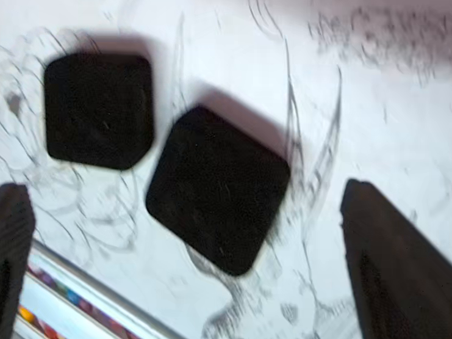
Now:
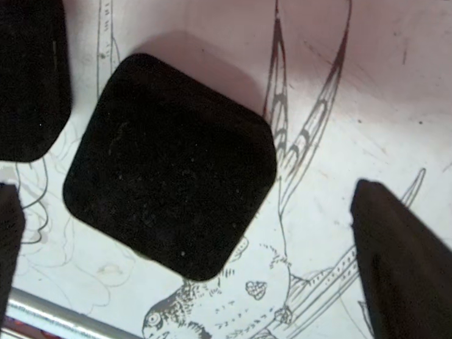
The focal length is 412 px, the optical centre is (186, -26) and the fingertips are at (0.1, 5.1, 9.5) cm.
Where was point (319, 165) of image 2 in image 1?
[331, 202]
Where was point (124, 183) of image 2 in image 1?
[181, 190]
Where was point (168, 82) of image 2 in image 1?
[213, 123]
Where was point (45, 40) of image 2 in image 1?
[137, 90]
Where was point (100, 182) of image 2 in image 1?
[167, 188]
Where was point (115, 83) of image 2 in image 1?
[178, 119]
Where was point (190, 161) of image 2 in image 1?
[225, 178]
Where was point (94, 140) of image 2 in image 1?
[164, 159]
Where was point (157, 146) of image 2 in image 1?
[203, 164]
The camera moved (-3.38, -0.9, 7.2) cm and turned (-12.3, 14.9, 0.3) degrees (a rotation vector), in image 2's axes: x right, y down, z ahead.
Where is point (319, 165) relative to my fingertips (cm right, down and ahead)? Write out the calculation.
In image 1: (331, 202)
Lens distortion: small
Corrected for the turn = (331, 202) rotated by (12.3, -14.9, -0.3) degrees = (212, 88)
Parallax in x = 212 − 319 = -107 px
Pixels from centre = 212 − 186 = 26 px
Depth = (focal length × move right − pixels from centre × move ahead) / parallax = (412 × (-3.38) − 26 × 7.2) / (-107) = (-1392.56 − 187.2) / (-107) = -1579.76 / (-107) = 14.8 cm
Right of the camera ≈ 4.8 cm
Down from the camera ≈ 6.4 cm
Offset = (right, down, depth) − fingertips = (4.8, 6.4, 14.8) − (0.1, 5.1, 9.5) = (4.7, 1.3, 5.3) cm
Between the fingers? no
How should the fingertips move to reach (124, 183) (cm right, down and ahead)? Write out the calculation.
In image 1: (181, 190)
Lens distortion: small
Corrected for the turn = (181, 190) rotated by (12.3, -14.9, -0.3) degrees = (77, 93)
Parallax in y = 93 − 183 = -90 px
Pixels from centre = 93 − (-26) = 119 px
Depth = (focal length × move down − pixels from centre × move ahead) / parallax = (412 × (-0.9) − 119 × 7.2) / (-90) = (-370.8 − 856.8) / (-90) = -1227.6 / (-90) = 13.6 cm
Right of the camera ≈ -2.1 cm
Down from the camera ≈ 6.5 cm
Offset = (right, down, depth) − fingertips = (-2.1, 6.5, 13.6) − (0.1, 5.1, 9.5) = (-2.2, 1.4, 4.1) cm
Between the fingers? no
